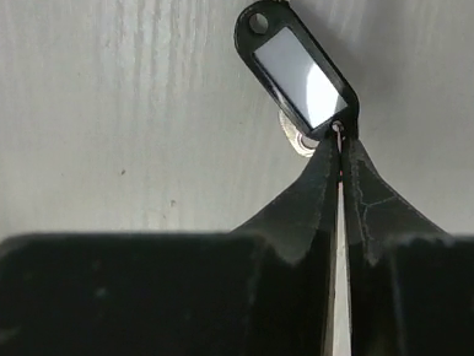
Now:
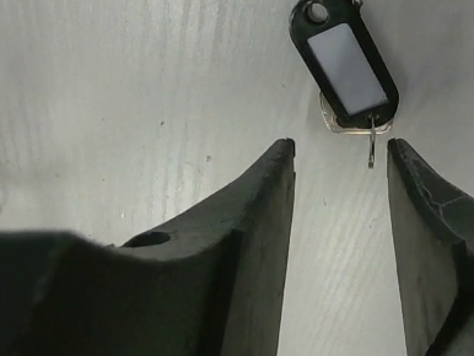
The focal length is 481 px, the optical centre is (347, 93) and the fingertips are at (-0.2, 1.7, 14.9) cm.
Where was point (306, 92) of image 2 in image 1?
[263, 124]
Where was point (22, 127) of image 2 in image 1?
out of view
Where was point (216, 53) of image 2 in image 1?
[171, 97]
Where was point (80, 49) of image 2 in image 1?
[34, 107]
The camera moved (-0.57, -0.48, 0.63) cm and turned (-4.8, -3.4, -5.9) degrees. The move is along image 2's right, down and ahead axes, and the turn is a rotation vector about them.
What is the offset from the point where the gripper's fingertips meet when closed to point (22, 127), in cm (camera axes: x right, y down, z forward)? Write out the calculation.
Same point in image 1: out of view, so can't triangulate
Depth: about 17.2 cm
Right of the camera: about -11.8 cm
Down from the camera: about 1.2 cm
Offset = (right, down, depth) - fingertips = (-11.8, 1.2, 17.2) - (-0.2, 1.7, 14.9) = (-11.6, -0.5, 2.3) cm
Between the fingers? no
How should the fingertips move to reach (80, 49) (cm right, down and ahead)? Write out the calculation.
Same point in image 1: (34, 107)
Lens distortion: small
Corrected for the turn = (34, 107) rotated by (4.8, 3.4, 5.9) degrees = (74, 37)
Disparity in y = 37 - 49 = -12 px
Pixels from centre = 37 - 93 = -56 px
Depth = (focal length * move down - pixels from centre * move ahead) / disparity = (481 * (-0.48) - (-56) * 0.63) / (-12) = (-230.88 - (-35.28)) / (-12) = -195.6 / (-12) = 16.3 cm
Right of the camera = (x - centre x) * depth / focal length = (80 - 347) * 16.3 / 481 = -9.0 cm
Down from the camera = (y - centre y) * depth / focal length = (49 - 93) * 16.3 / 481 = -1.5 cm
Offset = (right, down, depth) - fingertips = (-9.0, -1.5, 16.3) - (-0.2, 1.7, 14.9) = (-8.8, -3.2, 1.4) cm
Between the fingers? no
